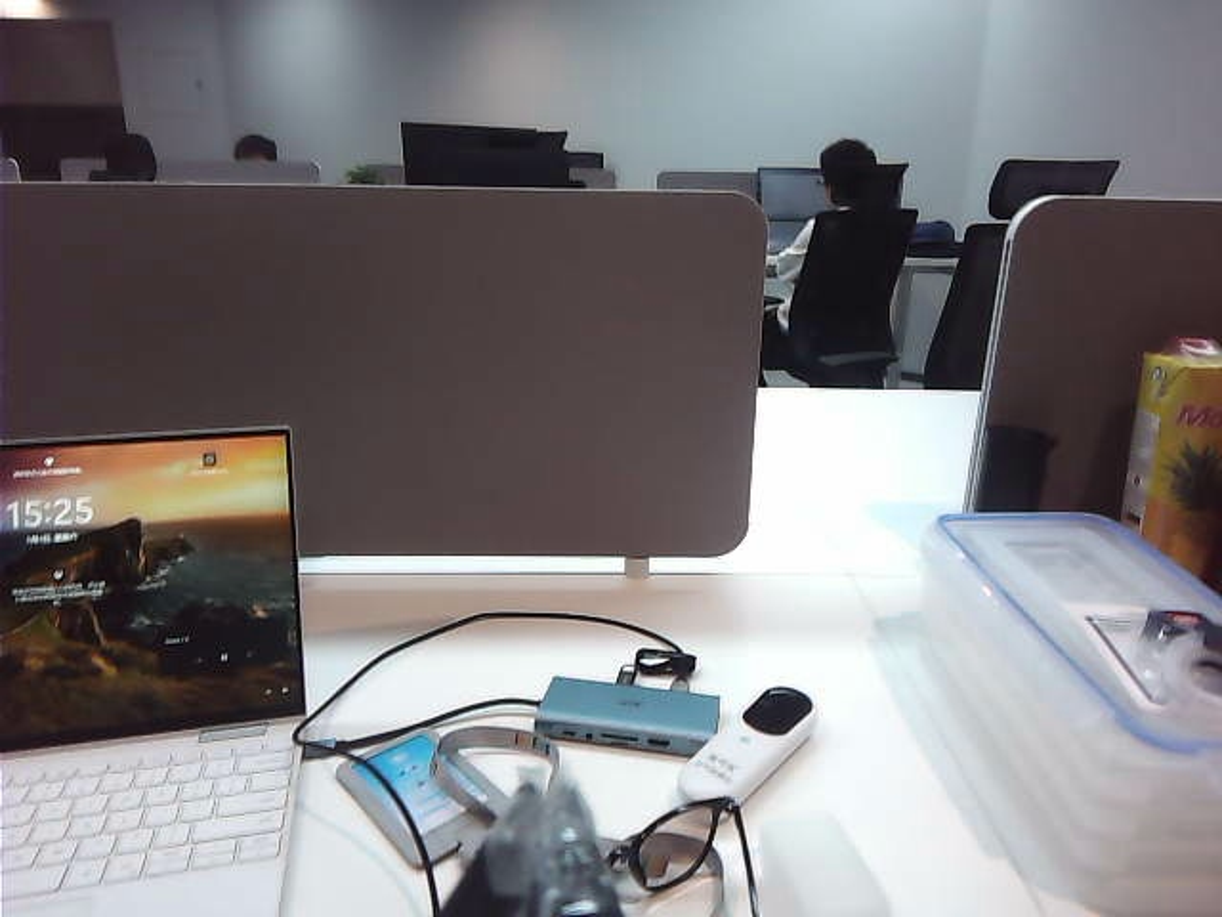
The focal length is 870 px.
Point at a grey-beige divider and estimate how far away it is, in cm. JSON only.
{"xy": [384, 365], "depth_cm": 72.5}
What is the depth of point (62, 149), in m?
4.662
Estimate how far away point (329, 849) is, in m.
0.482
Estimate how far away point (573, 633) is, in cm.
70.3
